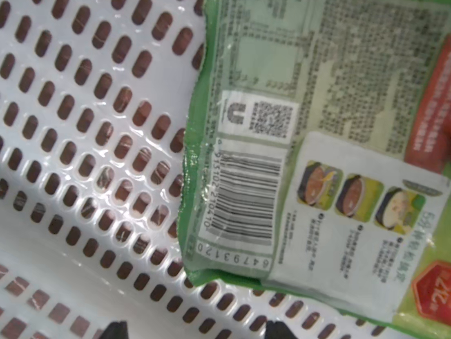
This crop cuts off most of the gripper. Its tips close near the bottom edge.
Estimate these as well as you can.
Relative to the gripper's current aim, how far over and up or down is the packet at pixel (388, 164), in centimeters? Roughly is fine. Right by 7 centimeters, then up by 4 centimeters.
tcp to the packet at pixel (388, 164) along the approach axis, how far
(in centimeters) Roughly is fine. Approx. 4 centimeters.
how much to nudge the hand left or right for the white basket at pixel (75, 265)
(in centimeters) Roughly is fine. Left by 6 centimeters.
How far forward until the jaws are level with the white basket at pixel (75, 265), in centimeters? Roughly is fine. Approx. 4 centimeters.
